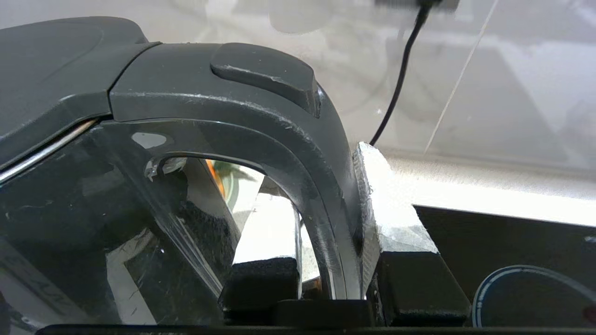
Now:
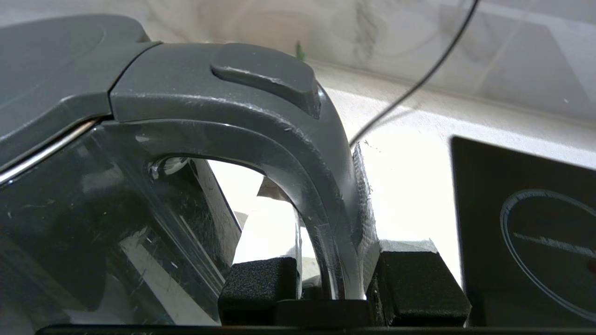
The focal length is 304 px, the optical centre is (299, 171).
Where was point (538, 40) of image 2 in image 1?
[483, 96]
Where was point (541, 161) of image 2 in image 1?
[512, 220]
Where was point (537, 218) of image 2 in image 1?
[515, 305]
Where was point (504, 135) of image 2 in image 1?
[467, 192]
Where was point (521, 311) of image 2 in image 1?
out of view
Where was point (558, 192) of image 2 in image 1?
[535, 261]
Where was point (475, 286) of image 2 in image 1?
out of view
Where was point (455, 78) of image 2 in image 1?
[402, 139]
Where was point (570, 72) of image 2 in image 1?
[524, 124]
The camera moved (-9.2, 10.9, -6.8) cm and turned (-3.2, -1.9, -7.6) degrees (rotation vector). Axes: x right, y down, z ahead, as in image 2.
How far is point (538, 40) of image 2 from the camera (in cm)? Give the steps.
Match in image 1: (483, 96)
Lens distortion: small
With the camera's turn undone = (483, 96) rotated by (3.2, 1.9, 7.6) degrees = (509, 103)
Parallax in y = 103 - 40 = 63 px
Pixels from centre = 103 - 171 = -68 px
Depth = (focal length · move down - pixels from centre · move ahead) / parallax = (304 · 10.9 - (-68) · (-6.8)) / 63 = (3313.6 - 462.4) / 63 = 2851.2 / 63 = 45.3 cm
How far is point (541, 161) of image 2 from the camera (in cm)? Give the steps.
Match in image 1: (512, 220)
Lens distortion: small
With the camera's turn undone = (512, 220) rotated by (3.2, 1.9, 7.6) degrees = (518, 232)
Parallax in y = 232 - 161 = 71 px
Pixels from centre = 232 - 171 = 61 px
Depth = (focal length · move down - pixels from centre · move ahead) / parallax = (304 · 10.9 - 61 · (-6.8)) / 71 = (3313.6 - (-414.8)) / 71 = 3728.4 / 71 = 52.5 cm
